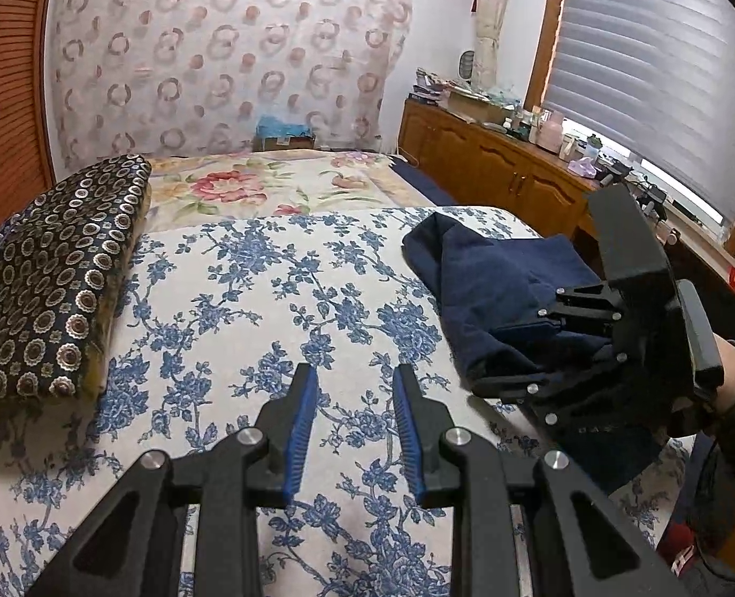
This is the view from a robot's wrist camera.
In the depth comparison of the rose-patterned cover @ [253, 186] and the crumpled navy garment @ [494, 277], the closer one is the crumpled navy garment.
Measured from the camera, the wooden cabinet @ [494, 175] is 1.56 meters away.
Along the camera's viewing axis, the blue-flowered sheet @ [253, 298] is 0.27 meters out.
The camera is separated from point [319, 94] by 1.80 meters.
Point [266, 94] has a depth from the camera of 1.67 meters.
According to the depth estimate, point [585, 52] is 1.18 meters from the camera.
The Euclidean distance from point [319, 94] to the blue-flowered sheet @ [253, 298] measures 2.02 meters.
